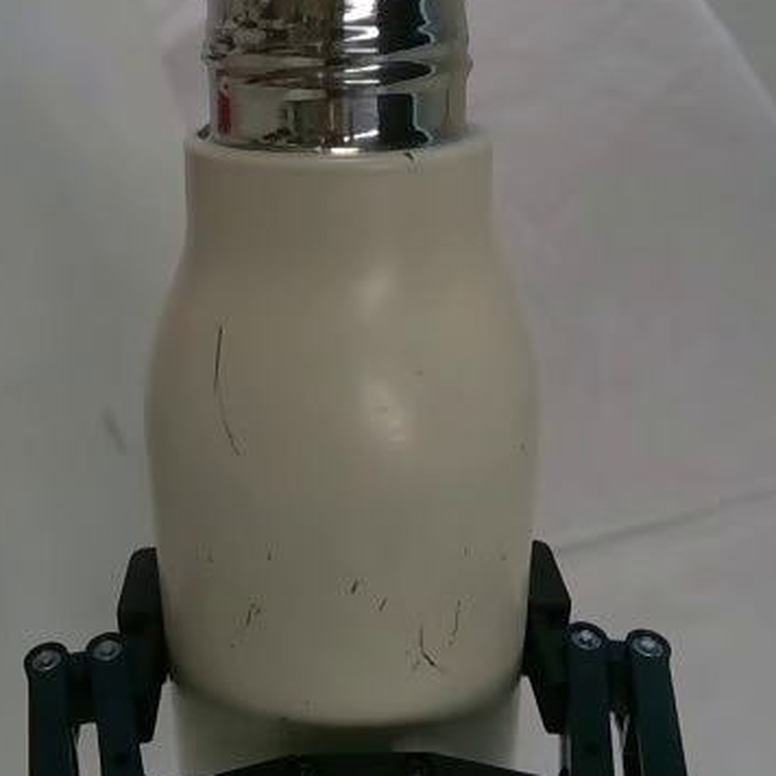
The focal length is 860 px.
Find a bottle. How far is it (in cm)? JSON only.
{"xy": [341, 395], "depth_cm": 12.1}
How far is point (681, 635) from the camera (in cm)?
44.2
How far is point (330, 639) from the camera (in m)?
0.131
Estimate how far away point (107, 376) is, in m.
0.371
